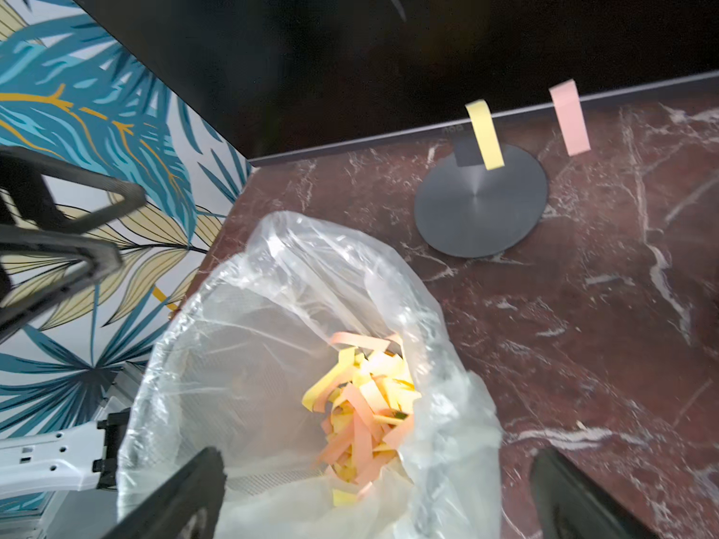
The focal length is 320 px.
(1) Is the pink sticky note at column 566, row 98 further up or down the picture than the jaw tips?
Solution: up
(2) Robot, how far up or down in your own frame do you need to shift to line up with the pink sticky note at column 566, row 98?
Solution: up by 9.6 cm
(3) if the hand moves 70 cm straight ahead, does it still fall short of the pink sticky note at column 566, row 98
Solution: no
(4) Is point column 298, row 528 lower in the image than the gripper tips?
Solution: yes
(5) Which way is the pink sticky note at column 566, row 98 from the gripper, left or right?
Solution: right
